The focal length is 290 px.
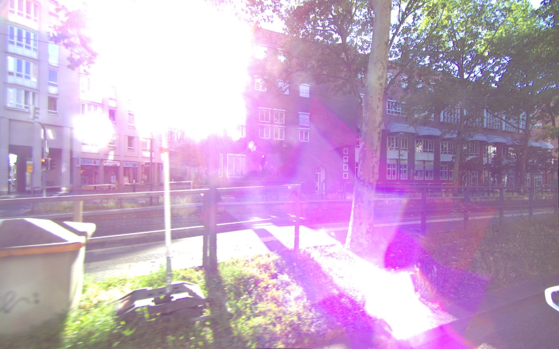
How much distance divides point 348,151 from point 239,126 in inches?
579

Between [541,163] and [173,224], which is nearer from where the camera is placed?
[173,224]

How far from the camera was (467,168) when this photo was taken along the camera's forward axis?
4750 cm

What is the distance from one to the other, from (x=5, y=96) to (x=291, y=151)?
27034mm

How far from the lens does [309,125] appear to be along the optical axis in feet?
112

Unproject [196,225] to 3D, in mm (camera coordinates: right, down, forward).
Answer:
(-2575, 1414, 8635)

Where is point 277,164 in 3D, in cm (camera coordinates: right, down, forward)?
(-42, -135, 3231)

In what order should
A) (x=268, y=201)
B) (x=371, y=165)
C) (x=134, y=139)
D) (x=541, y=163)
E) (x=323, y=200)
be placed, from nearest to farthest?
(x=371, y=165)
(x=268, y=201)
(x=323, y=200)
(x=134, y=139)
(x=541, y=163)

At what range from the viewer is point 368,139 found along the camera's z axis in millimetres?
4870

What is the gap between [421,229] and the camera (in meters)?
6.10

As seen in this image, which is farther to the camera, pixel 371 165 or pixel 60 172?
pixel 60 172

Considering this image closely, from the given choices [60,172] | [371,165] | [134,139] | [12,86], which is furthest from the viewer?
[134,139]

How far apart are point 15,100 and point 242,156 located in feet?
68.9

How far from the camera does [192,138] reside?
4839 cm

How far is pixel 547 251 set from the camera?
5109 mm

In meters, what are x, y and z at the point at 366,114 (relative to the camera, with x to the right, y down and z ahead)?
(1.48, -1.05, 4.98)

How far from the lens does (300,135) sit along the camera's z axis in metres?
37.6

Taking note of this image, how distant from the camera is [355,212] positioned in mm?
4746

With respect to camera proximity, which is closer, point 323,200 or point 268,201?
point 268,201

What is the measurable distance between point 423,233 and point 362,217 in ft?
7.62

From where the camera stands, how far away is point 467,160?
137 ft

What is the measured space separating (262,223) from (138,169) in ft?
107

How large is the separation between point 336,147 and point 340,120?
325 cm
